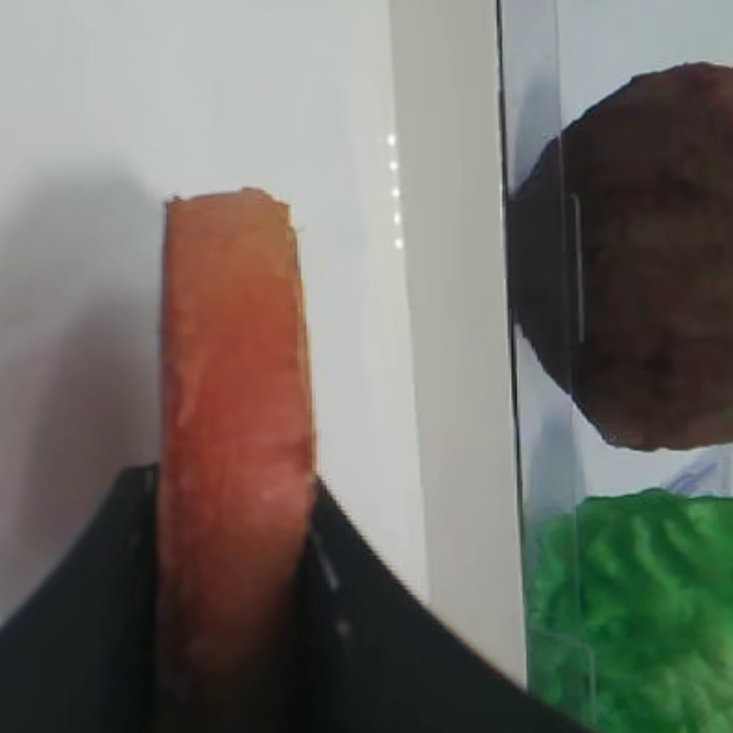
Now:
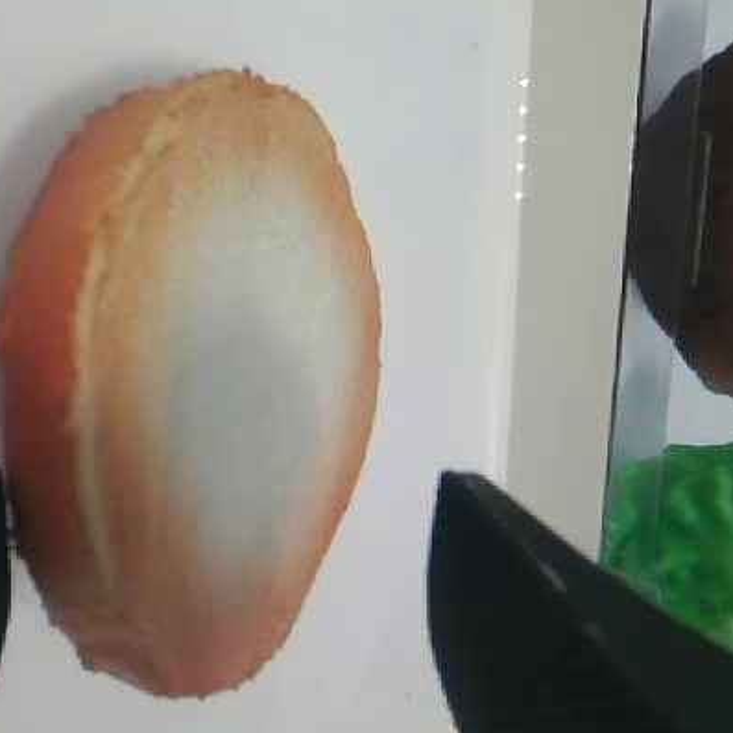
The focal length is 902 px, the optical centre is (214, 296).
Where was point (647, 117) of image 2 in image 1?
[516, 185]
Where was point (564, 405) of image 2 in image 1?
[471, 468]
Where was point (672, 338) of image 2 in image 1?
[569, 394]
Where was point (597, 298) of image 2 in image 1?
[489, 360]
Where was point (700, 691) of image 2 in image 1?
on the gripper
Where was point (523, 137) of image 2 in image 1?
[403, 211]
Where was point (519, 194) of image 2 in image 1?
[406, 265]
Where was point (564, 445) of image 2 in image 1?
[476, 509]
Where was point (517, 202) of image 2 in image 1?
[405, 273]
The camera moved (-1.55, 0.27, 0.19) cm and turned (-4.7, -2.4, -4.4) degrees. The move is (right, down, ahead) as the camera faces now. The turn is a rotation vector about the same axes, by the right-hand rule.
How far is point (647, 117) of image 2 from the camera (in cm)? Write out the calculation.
Same point in image 1: (516, 185)
Lens distortion: small
Without the rotation = (516, 185) rotated by (4.7, 2.4, 4.4) degrees = (574, 133)
Parallax in x = 574 - 647 = -73 px
Pixels from centre = 574 - 214 = 360 px
Depth = (focal length * move right - pixels from centre * move ahead) / parallax = (902 * (-1.55) - 360 * 0.19) / (-73) = (-1398.1 - 68.4) / (-73) = -1466.5 / (-73) = 20.1 cm
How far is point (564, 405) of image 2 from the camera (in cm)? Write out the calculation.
Same point in image 1: (471, 468)
Lens distortion: small
Without the rotation = (471, 468) rotated by (4.7, 2.4, 4.4) degrees = (497, 415)
Parallax in x = 497 - 564 = -67 px
Pixels from centre = 497 - 214 = 283 px
Depth = (focal length * move right - pixels from centre * move ahead) / parallax = (902 * (-1.55) - 283 * 0.19) / (-67) = (-1398.1 - 53.77) / (-67) = -1451.87 / (-67) = 21.7 cm
